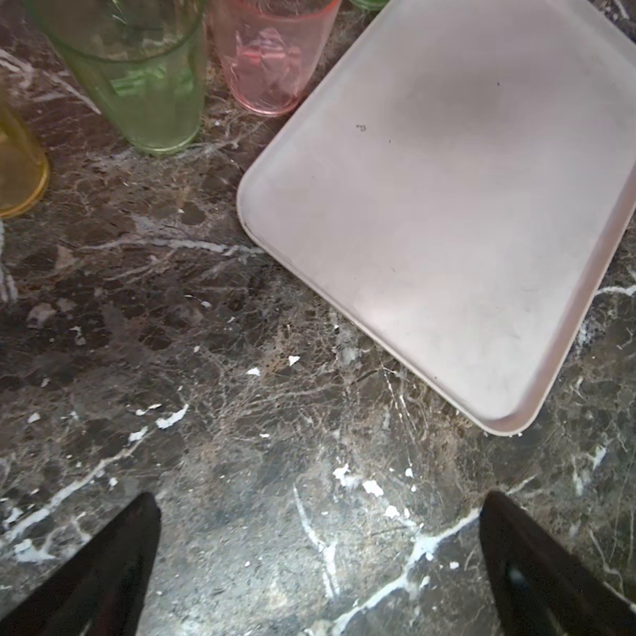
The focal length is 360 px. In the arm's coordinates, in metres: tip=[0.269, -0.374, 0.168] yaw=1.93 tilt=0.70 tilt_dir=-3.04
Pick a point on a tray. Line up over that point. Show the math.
Tray: pixel (441, 193)
Where the gripper would land: (264, 437)
Offset right in the picture ≈ 0.140 m
Offset up in the picture ≈ 0.177 m
Picture right, in the arm's axes = (cos(yaw), sin(yaw)) = (cos(1.93), sin(1.93)) = (-0.352, 0.936)
Picture up, in the arm's axes = (-sin(yaw), cos(yaw)) = (-0.936, -0.352)
Move = offset right × picture right + offset up × picture up = 0.140 × (-0.352, 0.936) + 0.177 × (-0.936, -0.352) = (-0.215, 0.069) m
Target = tip + move = (0.269, -0.374) + (-0.215, 0.069) = (0.054, -0.305) m
Length of the move = √((-0.215)² + 0.069²) = 0.226 m
Already lined up (within 0.02 m)? 0.226 ≥ 0.02, so no
